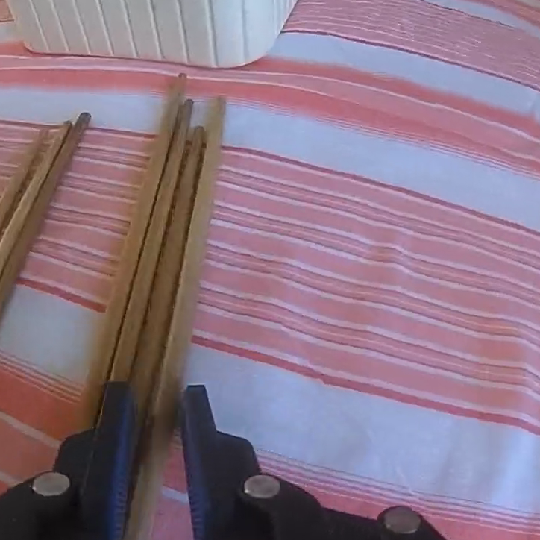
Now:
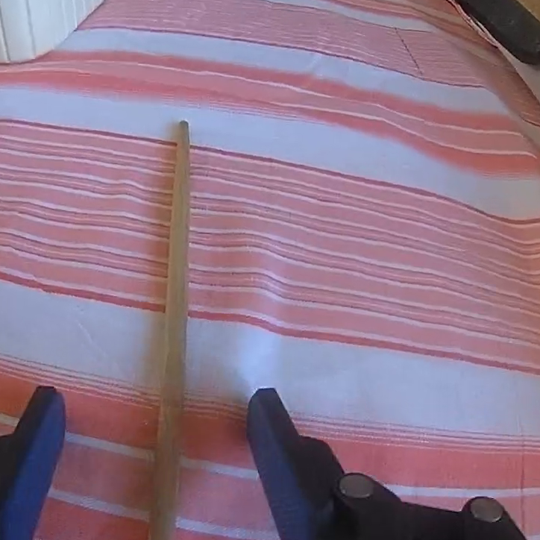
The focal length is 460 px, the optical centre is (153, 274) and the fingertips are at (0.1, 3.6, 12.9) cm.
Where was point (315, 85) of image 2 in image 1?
[538, 130]
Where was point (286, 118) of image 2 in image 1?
[521, 173]
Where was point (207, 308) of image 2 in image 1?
[480, 407]
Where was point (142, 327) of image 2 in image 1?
[424, 428]
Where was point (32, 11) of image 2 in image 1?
[247, 9]
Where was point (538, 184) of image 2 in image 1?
out of view
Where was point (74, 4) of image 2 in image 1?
[282, 3]
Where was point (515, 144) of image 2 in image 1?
out of view
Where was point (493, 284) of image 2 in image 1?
out of view
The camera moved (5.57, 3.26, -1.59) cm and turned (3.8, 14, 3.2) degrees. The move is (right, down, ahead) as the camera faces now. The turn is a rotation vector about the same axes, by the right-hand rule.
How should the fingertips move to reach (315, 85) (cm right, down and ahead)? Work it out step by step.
In image 1: (538, 130)
Lens distortion: too large to triangulate
Estimated depth ≈ 22.0 cm
Right of the camera ≈ 8.7 cm
Down from the camera ≈ -10.1 cm
From the fingertips = (right, down, depth) − fingertips = (8.7, -10.1, 22.0) − (0.1, 3.6, 12.9) = (8.6, -13.7, 9.1) cm
Would closing now pinch that exact spot? no
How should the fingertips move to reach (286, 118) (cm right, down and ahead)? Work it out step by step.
In image 1: (521, 173)
Lens distortion: too large to triangulate
Estimated depth ≈ 20.1 cm
Right of the camera ≈ 6.2 cm
Down from the camera ≈ -7.3 cm
From the fingertips = (right, down, depth) − fingertips = (6.2, -7.3, 20.1) − (0.1, 3.6, 12.9) = (6.1, -10.9, 7.2) cm
Would closing now pinch that exact spot? no
